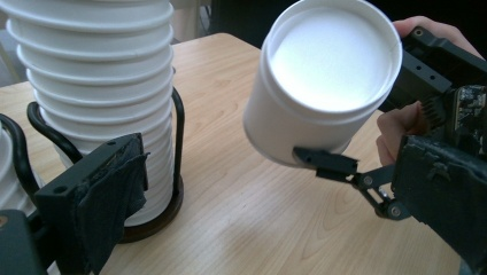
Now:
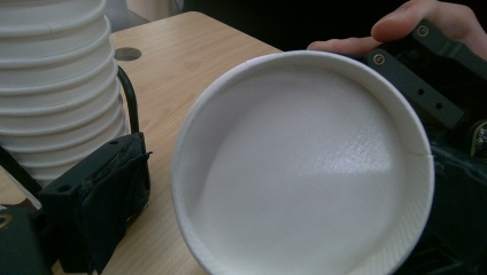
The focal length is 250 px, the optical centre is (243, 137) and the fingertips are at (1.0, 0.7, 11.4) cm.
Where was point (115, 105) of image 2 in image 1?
[167, 119]
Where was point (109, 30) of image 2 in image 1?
[172, 55]
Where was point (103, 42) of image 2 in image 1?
[167, 65]
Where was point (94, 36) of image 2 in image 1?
[163, 60]
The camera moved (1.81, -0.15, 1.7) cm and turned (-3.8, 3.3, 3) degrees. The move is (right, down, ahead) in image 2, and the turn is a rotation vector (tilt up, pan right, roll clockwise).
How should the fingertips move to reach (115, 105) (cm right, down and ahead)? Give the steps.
Same point in image 1: (167, 119)
Lens distortion: small
Without the rotation = (167, 119) rotated by (3.8, -3.3, -3) degrees = (149, 106)
Shift in x = 149 − 115 = 34 px
Pixels from centre = 149 − 243 = -94 px
Depth = (focal length × move right − pixels from centre × move ahead) / shift = (250 × 1.81 − (-94) × 1.7) / 34 = (452.5 − (-159.8)) / 34 = 612.3 / 34 = 18.0 cm
Right of the camera = (x − centre x) × depth / focal length = (115 − 243) × 18.0 / 250 = -9.2 cm
Down from the camera = (y − centre y) × depth / focal length = (105 − 137) × 18.0 / 250 = -2.3 cm
From the fingertips = (right, down, depth) − fingertips = (-9.2, -2.3, 18.0) − (1.0, 0.7, 11.4) = (-10.2, -3.0, 6.6) cm
Would closing now pinch that exact spot? no
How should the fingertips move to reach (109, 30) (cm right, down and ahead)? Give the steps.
Same point in image 1: (172, 55)
Lens distortion: small
Without the rotation = (172, 55) rotated by (3.8, -3.3, -3) degrees = (149, 39)
Shift in x = 149 − 109 = 40 px
Pixels from centre = 149 − 243 = -94 px
Depth = (focal length × move right − pixels from centre × move ahead) / shift = (250 × 1.81 − (-94) × 1.7) / 40 = (452.5 − (-159.8)) / 40 = 612.3 / 40 = 15.3 cm
Right of the camera = (x − centre x) × depth / focal length = (109 − 243) × 15.3 / 250 = -8.2 cm
Down from the camera = (y − centre y) × depth / focal length = (30 − 137) × 15.3 / 250 = -6.5 cm
From the fingertips = (right, down, depth) − fingertips = (-8.2, -6.5, 15.3) − (1.0, 0.7, 11.4) = (-9.2, -7.2, 3.9) cm
Would closing now pinch that exact spot? no
